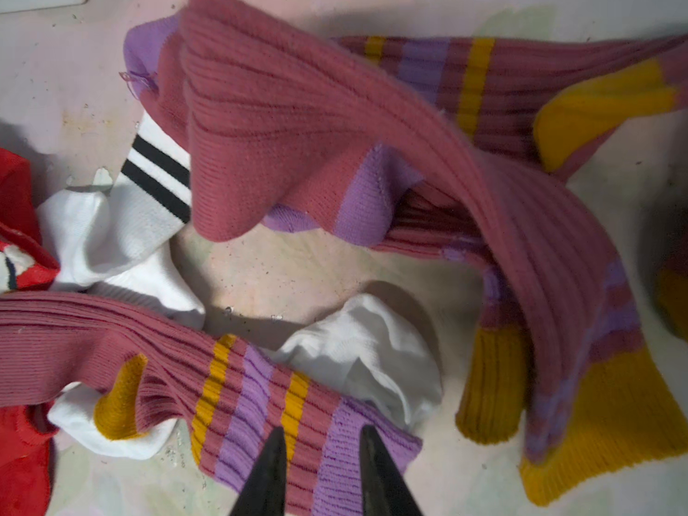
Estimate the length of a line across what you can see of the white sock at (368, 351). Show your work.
Real span: about 7.0 cm
Edge pixels: (315, 323), (442, 390)
Apparent span = sqrt((442 - 315)^2 + (390 - 323)^2) = 144 px
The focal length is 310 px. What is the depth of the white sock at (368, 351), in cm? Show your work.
Distance from the camera = focal length * real span / apparent span = 310 * 7.0 / 144 = 15.1 cm
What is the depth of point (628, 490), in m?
0.135
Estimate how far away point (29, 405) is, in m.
0.196
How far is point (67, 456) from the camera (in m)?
0.222
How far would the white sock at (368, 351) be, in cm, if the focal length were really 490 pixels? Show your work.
Distance from the camera = focal length * real span / apparent span = 490 * 7.0 / 144 = 23.8 cm
